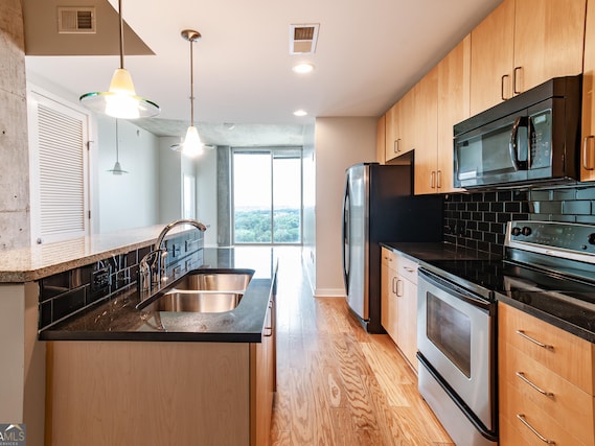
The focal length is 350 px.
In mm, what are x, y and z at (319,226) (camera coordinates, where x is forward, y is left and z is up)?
(4542, -287, -42)

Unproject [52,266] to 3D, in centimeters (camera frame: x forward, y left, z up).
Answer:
(104, 74, -13)

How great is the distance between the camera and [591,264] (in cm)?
152

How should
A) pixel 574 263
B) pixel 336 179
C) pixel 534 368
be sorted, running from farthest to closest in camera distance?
1. pixel 336 179
2. pixel 574 263
3. pixel 534 368

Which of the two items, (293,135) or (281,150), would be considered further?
(281,150)

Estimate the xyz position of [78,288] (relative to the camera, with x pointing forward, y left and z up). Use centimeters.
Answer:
(121, 77, -23)

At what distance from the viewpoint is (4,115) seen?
89.6 inches

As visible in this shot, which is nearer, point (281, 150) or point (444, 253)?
point (444, 253)

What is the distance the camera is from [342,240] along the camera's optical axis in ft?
12.7

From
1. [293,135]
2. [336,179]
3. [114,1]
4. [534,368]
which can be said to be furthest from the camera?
[293,135]

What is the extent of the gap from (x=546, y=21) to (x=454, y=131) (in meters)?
0.79

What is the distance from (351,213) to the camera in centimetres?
364

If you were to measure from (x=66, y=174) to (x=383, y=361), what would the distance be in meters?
3.77

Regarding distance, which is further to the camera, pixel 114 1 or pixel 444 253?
pixel 444 253

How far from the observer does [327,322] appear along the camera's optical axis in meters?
3.64

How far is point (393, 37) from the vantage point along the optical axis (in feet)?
7.80

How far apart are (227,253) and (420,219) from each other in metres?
1.82

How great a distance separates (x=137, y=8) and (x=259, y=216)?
707cm

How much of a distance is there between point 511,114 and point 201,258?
205 cm

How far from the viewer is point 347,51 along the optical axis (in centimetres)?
260

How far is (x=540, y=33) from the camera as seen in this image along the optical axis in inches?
60.2

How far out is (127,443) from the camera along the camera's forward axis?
1001 mm

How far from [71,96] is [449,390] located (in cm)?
436
